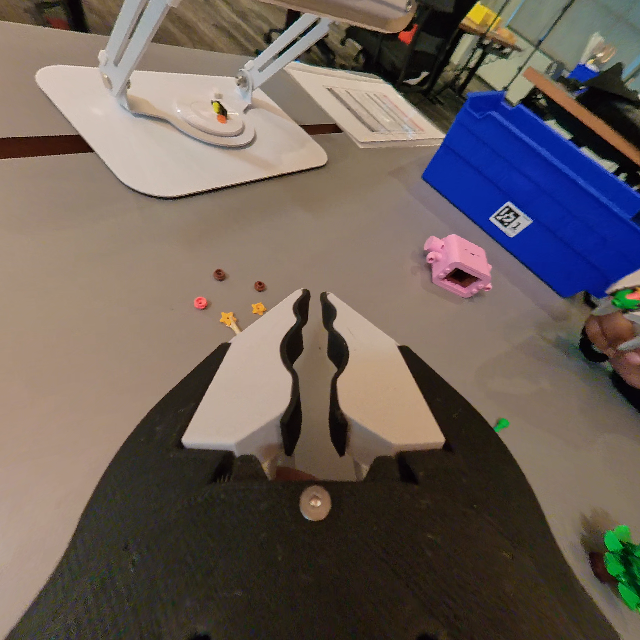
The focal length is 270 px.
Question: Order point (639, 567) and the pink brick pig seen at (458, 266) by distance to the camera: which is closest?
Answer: In the depth comparison of point (639, 567) and the pink brick pig seen at (458, 266), the closer one is point (639, 567).

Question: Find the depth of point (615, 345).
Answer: The estimated depth of point (615, 345) from the camera is 26.1 centimetres.

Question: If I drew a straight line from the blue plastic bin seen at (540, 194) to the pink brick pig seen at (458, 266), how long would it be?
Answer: Going straight from the blue plastic bin seen at (540, 194) to the pink brick pig seen at (458, 266) covers 18.0 centimetres.

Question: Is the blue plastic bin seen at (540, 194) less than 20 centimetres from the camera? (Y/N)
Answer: N

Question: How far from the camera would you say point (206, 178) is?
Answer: The range from the camera to point (206, 178) is 22.8 centimetres.

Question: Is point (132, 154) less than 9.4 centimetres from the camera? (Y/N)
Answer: N

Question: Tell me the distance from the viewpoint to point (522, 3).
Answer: Point (522, 3) appears at a camera distance of 459.4 centimetres.

